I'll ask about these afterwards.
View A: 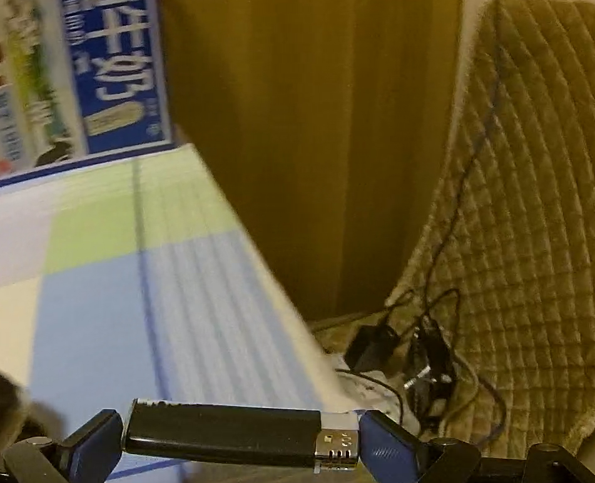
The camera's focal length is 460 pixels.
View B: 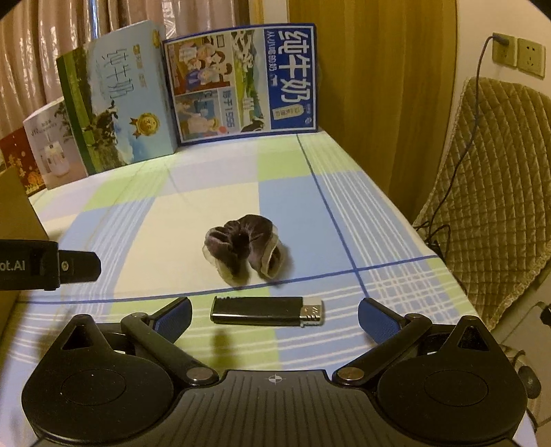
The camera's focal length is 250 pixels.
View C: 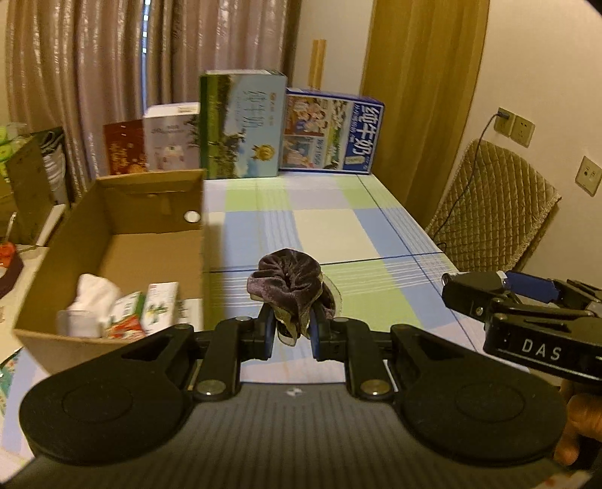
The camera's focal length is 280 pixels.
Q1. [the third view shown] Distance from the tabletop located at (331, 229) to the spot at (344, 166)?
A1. 29.3 cm

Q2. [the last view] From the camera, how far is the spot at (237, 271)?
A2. 46.1 cm

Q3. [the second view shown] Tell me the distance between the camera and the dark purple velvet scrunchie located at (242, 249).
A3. 20.6 cm

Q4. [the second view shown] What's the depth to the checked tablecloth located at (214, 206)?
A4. 30.4 cm

